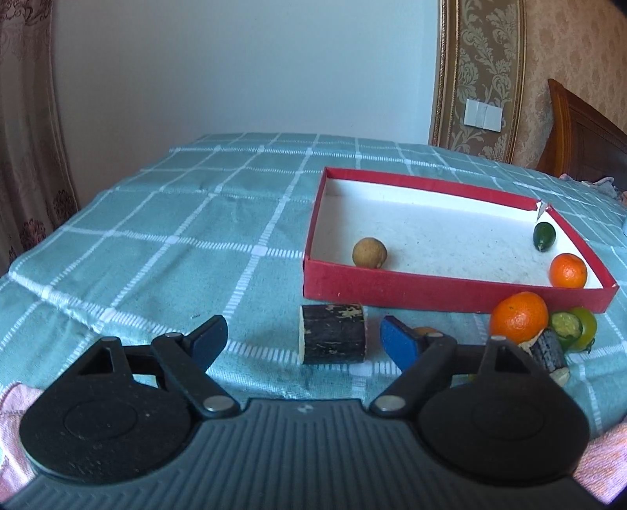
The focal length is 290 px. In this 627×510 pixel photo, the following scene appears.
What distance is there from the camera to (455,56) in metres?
0.66

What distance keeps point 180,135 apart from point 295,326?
0.81 m

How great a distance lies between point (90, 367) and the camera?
7.0 cm

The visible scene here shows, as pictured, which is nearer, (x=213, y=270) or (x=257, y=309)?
(x=257, y=309)

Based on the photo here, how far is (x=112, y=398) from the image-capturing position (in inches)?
2.10

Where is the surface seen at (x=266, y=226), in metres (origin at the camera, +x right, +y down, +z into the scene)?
(-0.038, -0.022, 0.286)

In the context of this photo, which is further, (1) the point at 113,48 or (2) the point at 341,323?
(1) the point at 113,48

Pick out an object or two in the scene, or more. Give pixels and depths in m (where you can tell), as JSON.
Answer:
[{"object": "orange", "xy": [568, 271]}, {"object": "tan round fruit", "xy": [369, 253], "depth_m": 0.212}, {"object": "small dark green fruit", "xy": [543, 235], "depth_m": 0.249}, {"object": "dark cylindrical block", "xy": [332, 339], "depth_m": 0.142}]

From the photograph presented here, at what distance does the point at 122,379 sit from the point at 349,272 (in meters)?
0.14

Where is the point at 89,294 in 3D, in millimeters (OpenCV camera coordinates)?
(-177, 37, 191)

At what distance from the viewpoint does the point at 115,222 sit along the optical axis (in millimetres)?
293

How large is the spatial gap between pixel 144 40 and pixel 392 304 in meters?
0.94

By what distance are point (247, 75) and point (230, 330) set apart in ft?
2.54

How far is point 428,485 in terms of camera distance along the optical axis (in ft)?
0.12

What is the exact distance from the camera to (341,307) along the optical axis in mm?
155

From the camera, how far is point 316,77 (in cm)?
73.5

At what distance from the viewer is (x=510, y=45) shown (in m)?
0.63
